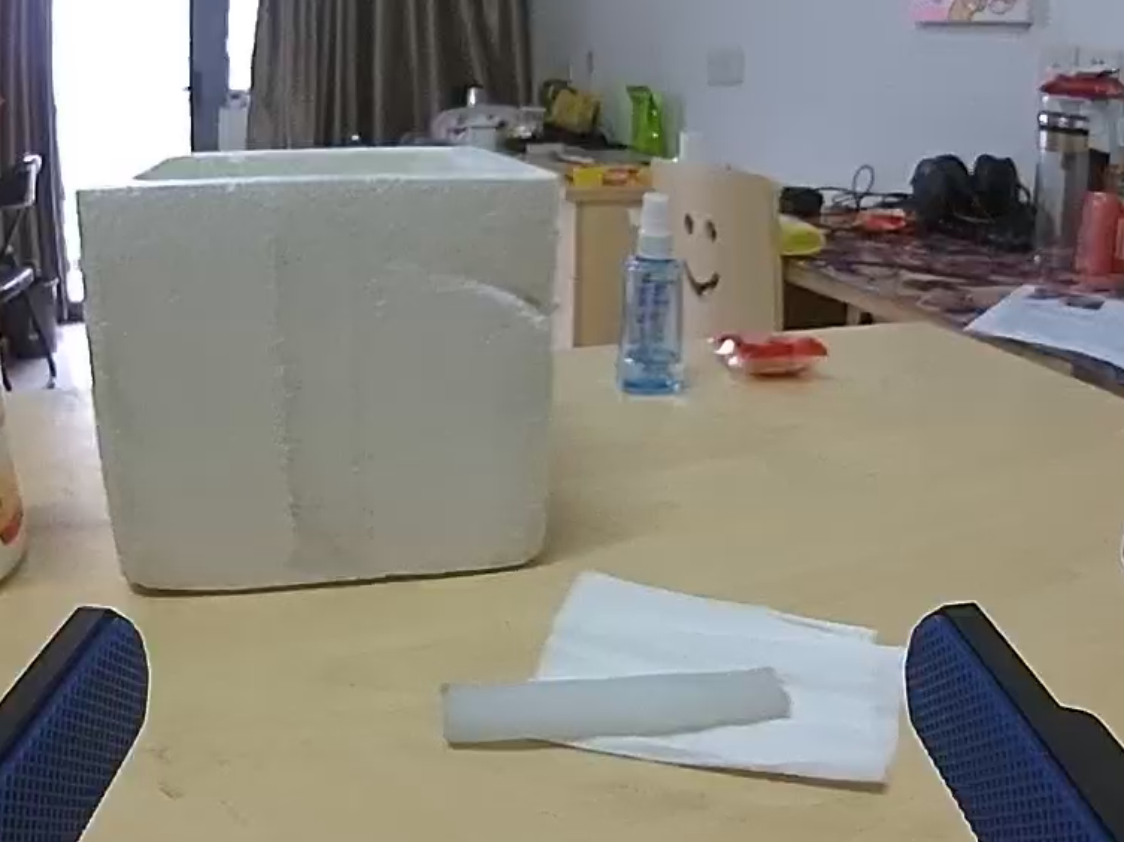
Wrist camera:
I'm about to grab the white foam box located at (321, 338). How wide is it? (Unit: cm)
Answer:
~17.2 centimetres
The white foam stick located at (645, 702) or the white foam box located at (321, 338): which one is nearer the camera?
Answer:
The white foam stick
